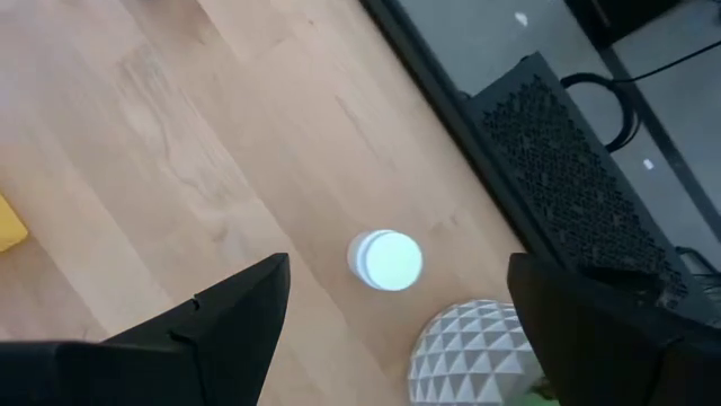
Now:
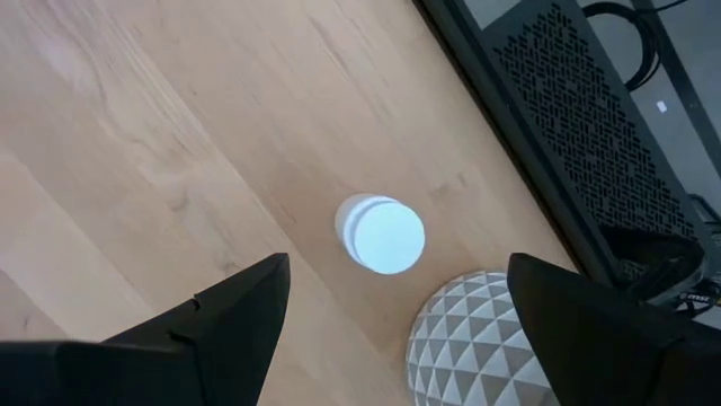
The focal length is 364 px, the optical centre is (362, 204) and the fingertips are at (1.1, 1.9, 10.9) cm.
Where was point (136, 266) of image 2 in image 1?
[179, 287]
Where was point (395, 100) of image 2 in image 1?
[399, 155]
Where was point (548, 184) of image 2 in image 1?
[529, 229]
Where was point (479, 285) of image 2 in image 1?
[470, 309]
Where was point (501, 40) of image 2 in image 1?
[491, 105]
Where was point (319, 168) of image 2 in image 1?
[335, 208]
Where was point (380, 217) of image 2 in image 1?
[386, 243]
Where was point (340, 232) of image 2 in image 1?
[352, 260]
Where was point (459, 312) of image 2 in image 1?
[453, 330]
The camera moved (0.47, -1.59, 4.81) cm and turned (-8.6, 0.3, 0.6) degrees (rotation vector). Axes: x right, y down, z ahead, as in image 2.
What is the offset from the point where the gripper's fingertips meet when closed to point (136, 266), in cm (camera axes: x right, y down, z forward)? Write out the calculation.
In image 1: (179, 287)
Lens distortion: small
Without the rotation = (179, 287) rotated by (8.6, -0.3, -0.6) degrees = (181, 233)
Shift in x = 181 - 136 = 45 px
Pixels from centre = 181 - 362 = -181 px
Depth = (focal length * move right - pixels from centre * move ahead) / shift = (364 * 0.47 - (-181) * 4.81) / 45 = (171.08 - (-870.61)) / 45 = 1041.69 / 45 = 23.1 cm
Right of the camera: about -14.5 cm
Down from the camera: about 4.0 cm
Offset = (right, down, depth) - fingertips = (-14.5, 4.0, 23.1) - (1.1, 1.9, 10.9) = (-15.6, 2.1, 12.2) cm
Would the fingertips close on that exact spot? no
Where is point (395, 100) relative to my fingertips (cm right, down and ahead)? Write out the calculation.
In image 1: (399, 155)
Lens distortion: small
Without the rotation = (399, 155) rotated by (8.6, -0.3, -0.6) degrees = (397, 97)
Shift in y = 97 - 100 = -3 px, too small to triangulate
Depth: about 24.2 cm
Right of the camera = (x - centre x) * depth / focal length = (395 - 362) * 24.2 / 364 = 2.2 cm
Down from the camera = (y - centre y) * depth / focal length = (100 - 204) * 24.2 / 364 = -6.9 cm
Offset = (right, down, depth) - fingertips = (2.2, -6.9, 24.2) - (1.1, 1.9, 10.9) = (1.1, -8.8, 13.3) cm
Would the fingertips close on that exact spot? no
